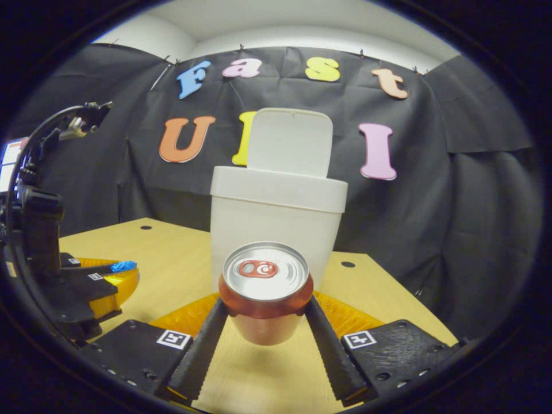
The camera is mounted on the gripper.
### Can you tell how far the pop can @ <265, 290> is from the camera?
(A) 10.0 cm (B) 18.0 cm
(A) 10.0 cm

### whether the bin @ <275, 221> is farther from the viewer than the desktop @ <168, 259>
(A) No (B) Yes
(A) No

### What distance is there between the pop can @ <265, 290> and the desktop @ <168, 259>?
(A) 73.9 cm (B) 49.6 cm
(B) 49.6 cm

